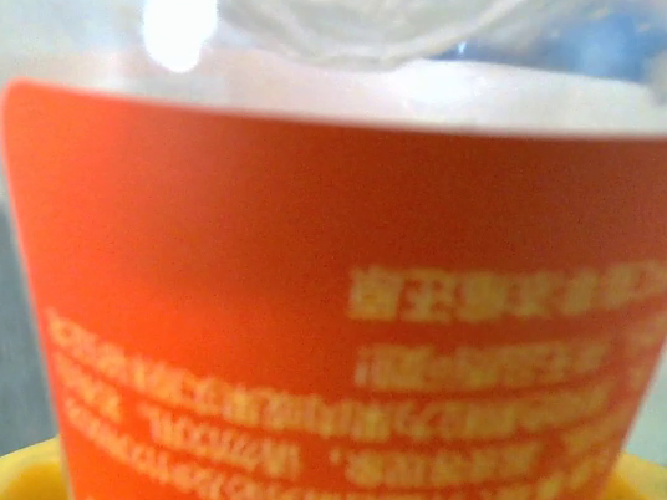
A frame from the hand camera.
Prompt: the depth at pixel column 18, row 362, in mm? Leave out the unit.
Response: 510

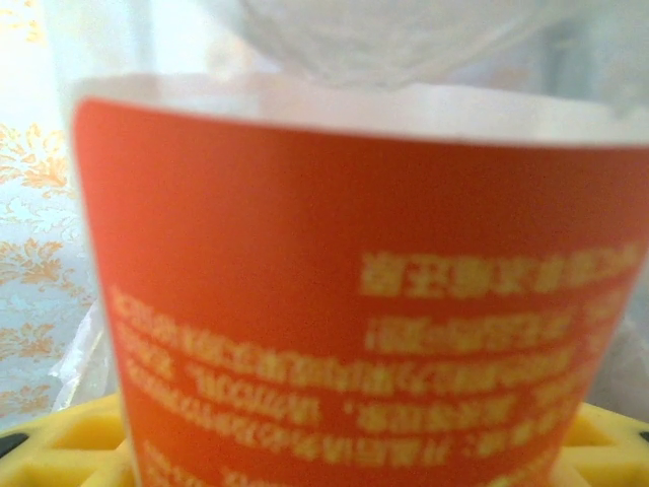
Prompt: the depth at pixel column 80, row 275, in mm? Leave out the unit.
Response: 329

